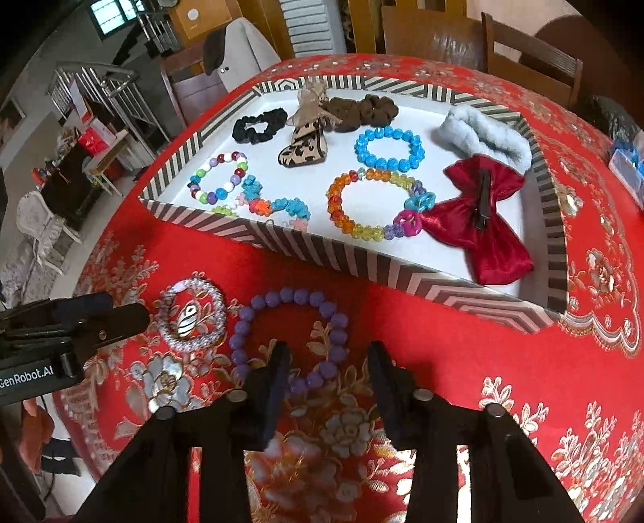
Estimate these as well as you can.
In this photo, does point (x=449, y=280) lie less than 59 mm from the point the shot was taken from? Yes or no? No
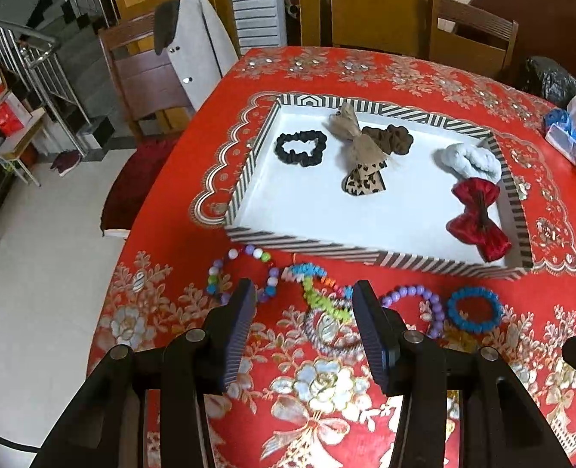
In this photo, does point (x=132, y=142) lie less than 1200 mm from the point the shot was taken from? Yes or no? No
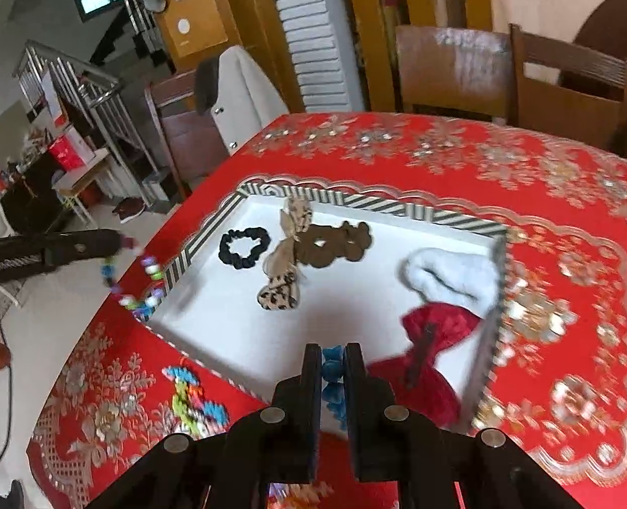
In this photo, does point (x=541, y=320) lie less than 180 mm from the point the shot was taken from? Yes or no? No
